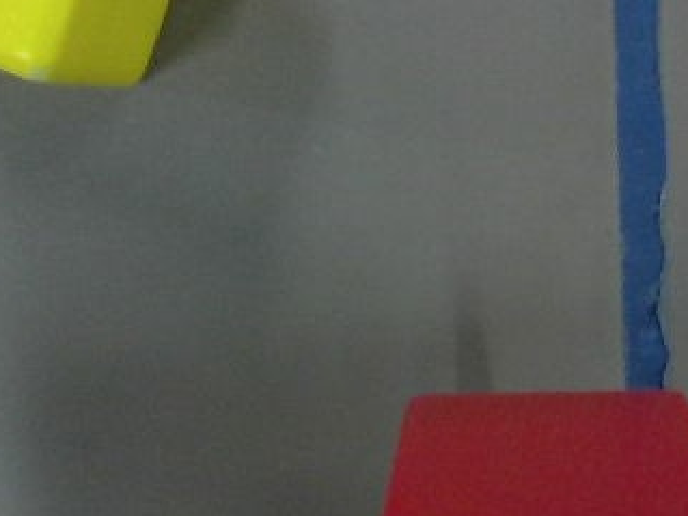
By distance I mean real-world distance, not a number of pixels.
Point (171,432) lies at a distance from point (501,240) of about 8 centimetres.
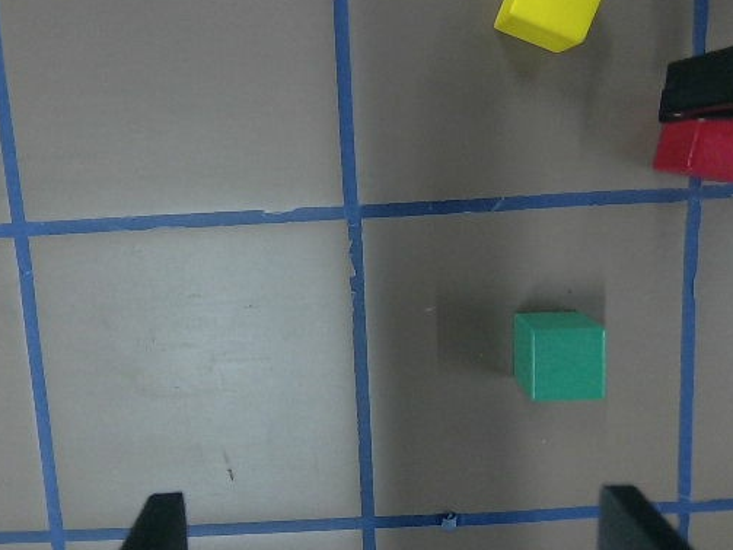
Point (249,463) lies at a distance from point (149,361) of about 11 centimetres.
